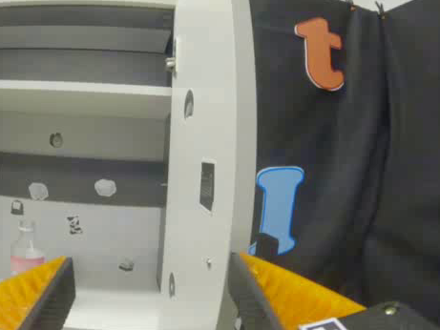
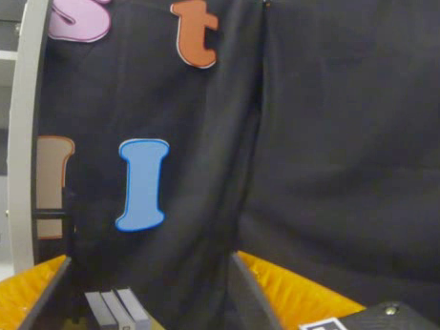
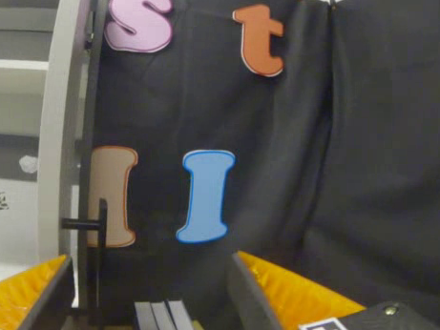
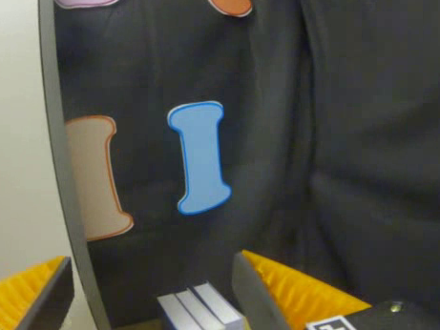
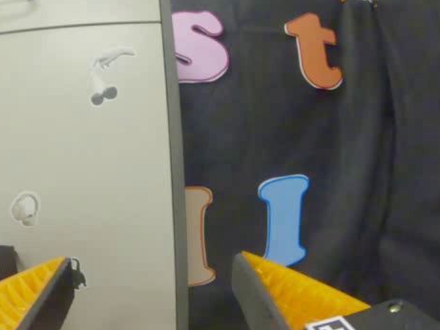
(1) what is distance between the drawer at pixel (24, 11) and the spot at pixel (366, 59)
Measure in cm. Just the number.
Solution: 92.5
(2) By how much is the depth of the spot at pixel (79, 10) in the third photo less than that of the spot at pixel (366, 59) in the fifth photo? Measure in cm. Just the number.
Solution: 67.3
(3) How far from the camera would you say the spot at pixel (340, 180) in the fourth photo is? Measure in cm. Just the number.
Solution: 81.6
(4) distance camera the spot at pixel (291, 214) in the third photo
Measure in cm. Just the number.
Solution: 91.0
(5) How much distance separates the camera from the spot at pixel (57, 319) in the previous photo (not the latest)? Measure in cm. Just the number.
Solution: 10.6
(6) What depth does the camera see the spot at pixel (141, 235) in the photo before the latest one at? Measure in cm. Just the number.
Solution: 66.3
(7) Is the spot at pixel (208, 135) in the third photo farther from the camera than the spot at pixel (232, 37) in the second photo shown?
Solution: no
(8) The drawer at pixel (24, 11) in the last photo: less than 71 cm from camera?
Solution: yes
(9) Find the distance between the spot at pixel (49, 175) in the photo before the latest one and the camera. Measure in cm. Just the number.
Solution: 25.2
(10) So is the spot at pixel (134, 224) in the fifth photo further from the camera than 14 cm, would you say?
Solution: yes
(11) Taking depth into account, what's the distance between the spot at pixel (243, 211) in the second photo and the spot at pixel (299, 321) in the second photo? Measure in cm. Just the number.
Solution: 91.3
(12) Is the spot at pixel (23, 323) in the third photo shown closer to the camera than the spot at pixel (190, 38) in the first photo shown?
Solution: yes
